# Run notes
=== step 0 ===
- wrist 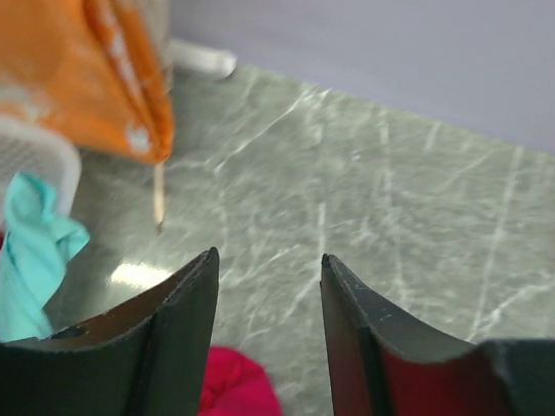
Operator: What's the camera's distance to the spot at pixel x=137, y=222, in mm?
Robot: The spot at pixel x=137, y=222 sits about 466 millimeters away.
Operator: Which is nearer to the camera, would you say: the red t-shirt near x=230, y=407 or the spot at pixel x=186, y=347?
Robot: I'd say the spot at pixel x=186, y=347.
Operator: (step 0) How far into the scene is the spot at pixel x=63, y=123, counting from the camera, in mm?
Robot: Depth: 352 millimeters.
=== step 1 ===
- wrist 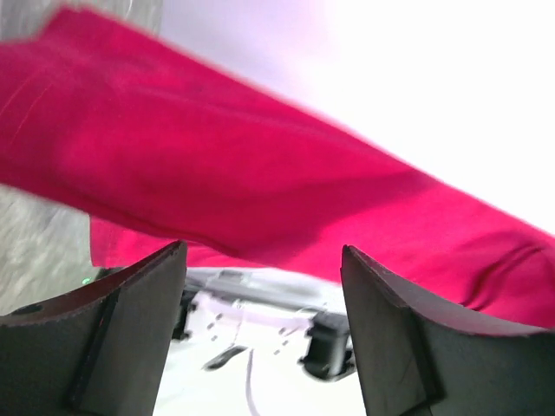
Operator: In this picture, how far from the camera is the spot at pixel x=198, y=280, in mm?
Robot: 932 millimeters, roughly.
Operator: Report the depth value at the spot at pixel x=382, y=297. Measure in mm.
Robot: Maybe 91 millimeters.
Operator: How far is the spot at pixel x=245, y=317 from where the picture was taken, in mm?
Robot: It's about 544 millimeters away.
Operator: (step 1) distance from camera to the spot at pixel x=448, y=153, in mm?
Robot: Close to 726 millimeters.
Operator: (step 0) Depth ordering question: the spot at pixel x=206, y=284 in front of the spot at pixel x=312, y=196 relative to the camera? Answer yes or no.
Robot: Yes.
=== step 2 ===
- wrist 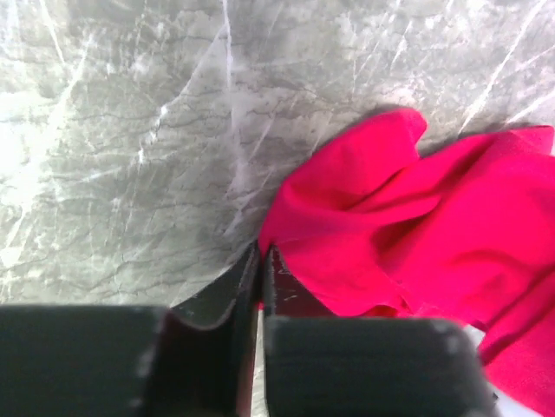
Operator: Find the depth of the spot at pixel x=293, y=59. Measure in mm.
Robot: Looks like 114 millimeters.
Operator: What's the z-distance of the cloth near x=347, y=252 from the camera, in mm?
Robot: Depth: 159 millimeters.
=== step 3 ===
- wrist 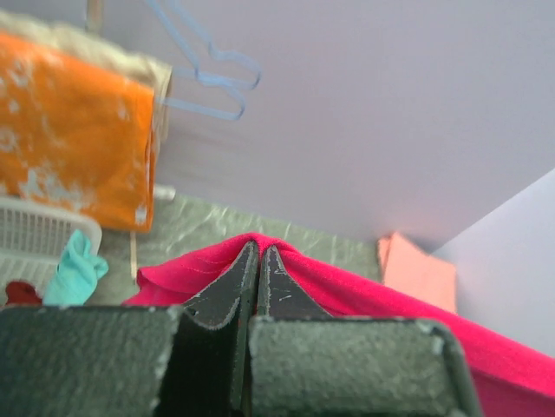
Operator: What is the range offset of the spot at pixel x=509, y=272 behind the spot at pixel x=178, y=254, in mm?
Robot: Estimated 149 millimeters.
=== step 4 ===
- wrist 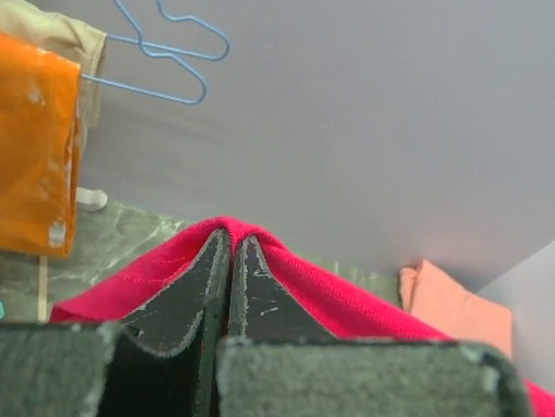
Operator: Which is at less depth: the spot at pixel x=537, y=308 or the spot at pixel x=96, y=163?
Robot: The spot at pixel x=96, y=163 is closest.
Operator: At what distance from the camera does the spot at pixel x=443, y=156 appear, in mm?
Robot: It's 799 millimeters away.
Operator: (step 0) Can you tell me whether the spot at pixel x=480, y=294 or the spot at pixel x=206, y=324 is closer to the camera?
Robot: Going with the spot at pixel x=206, y=324.
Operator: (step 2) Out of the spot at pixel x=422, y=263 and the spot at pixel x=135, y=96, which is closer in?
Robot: The nearer one is the spot at pixel x=135, y=96.
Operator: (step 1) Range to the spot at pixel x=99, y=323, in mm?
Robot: Looks like 79 millimeters.
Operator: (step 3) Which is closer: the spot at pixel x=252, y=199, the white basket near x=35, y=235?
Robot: Looks like the white basket near x=35, y=235.
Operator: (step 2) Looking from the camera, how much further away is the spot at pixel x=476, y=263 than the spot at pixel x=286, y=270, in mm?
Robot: By about 47 millimeters.
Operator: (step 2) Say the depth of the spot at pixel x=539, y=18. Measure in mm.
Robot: It's roughly 151 millimeters from the lens.
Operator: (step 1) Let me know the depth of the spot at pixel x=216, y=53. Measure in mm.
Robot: I'd say 595 millimeters.
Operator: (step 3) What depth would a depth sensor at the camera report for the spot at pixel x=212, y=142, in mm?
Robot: 714 millimeters or so.
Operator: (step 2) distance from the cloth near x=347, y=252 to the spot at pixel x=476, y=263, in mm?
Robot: approx 61 millimeters
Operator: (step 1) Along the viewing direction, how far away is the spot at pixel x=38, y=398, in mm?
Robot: Roughly 63 millimeters.
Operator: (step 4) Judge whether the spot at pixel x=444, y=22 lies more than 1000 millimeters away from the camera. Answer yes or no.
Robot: No.
